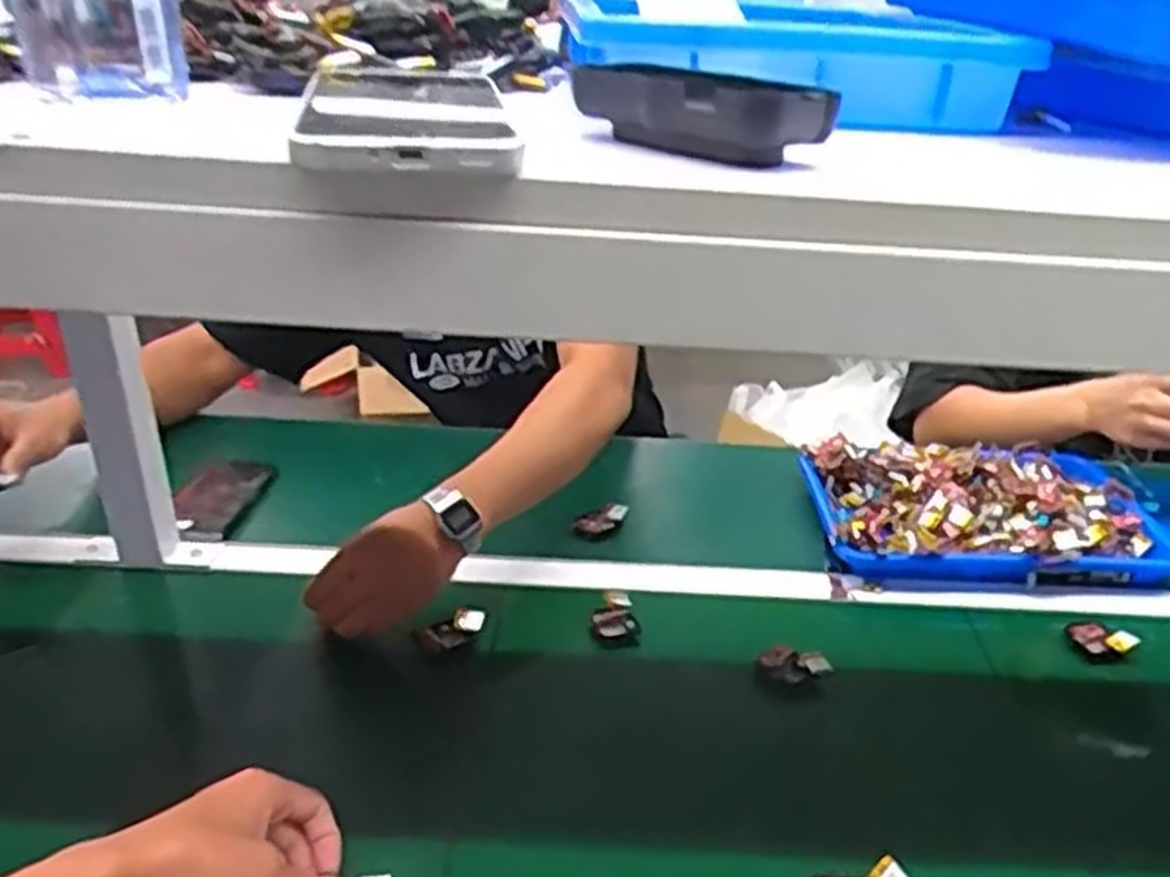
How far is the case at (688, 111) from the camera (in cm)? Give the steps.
Edges: (571, 91), (834, 127)
Physical size: about 10.5 cm
Apparent size = sqrt((834 - 571)^2 + (127 - 91)^2) = 265 px
Focal length: about 1020 px
Distance = focal length * physical size / apparent size = 1020 * 10.5 / 265 = 40.4 cm
